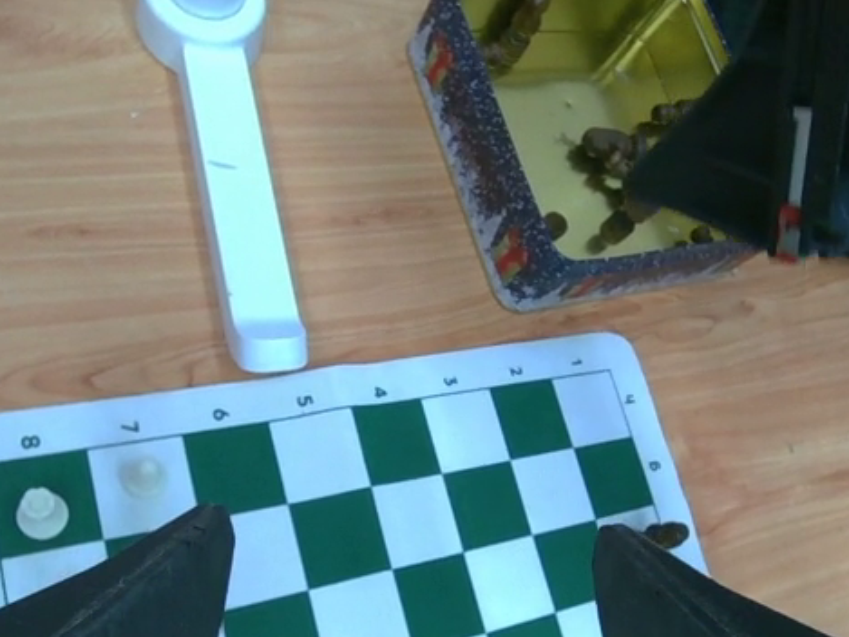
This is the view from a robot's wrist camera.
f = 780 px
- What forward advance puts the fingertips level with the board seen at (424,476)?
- 13.4 centimetres.
